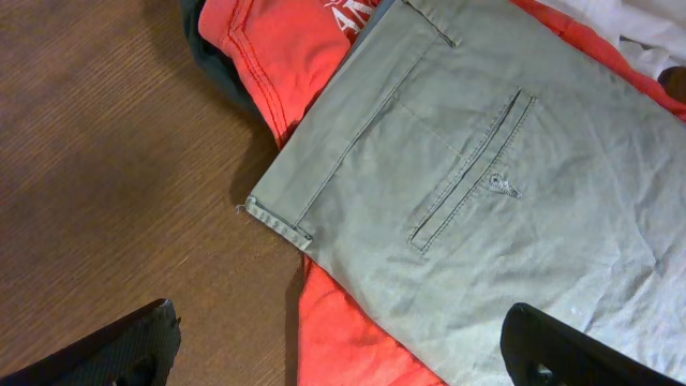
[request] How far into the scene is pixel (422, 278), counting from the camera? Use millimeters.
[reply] It's 234 millimeters away.
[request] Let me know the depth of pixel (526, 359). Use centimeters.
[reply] 8.3 centimeters, roughly.
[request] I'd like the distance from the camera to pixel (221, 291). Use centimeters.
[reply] Depth: 24.4 centimeters.
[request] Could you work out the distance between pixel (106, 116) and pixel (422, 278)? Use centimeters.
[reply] roughly 25.0 centimeters
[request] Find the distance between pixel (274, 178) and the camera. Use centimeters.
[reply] Looks like 23.2 centimeters.
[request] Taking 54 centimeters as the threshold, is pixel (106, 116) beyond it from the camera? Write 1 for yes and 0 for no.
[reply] 0
